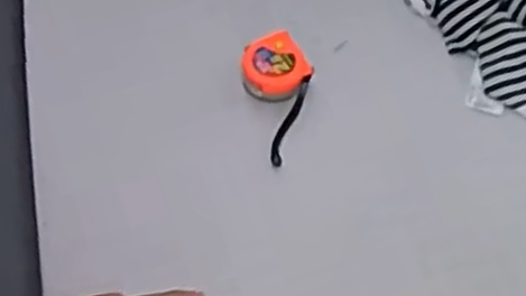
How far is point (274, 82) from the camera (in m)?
0.700
